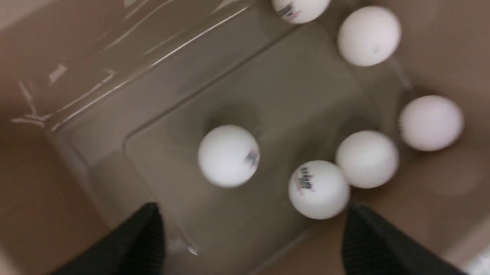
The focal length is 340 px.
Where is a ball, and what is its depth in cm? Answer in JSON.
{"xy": [319, 185], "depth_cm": 23.5}
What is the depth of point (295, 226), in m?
0.260
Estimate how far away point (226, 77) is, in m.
0.256
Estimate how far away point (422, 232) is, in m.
0.205
